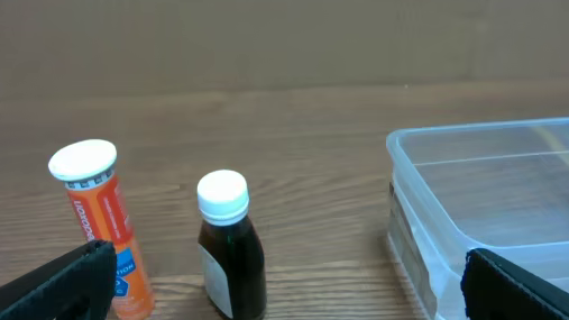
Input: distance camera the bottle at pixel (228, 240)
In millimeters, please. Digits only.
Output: 218
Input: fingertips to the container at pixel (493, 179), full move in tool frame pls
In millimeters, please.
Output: 185 right, 108 down, 205 forward
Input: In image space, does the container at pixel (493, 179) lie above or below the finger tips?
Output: above
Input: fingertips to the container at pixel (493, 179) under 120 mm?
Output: no
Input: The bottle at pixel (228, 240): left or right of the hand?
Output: left
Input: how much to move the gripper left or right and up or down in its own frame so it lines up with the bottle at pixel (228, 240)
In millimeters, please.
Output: 36 left, 81 down
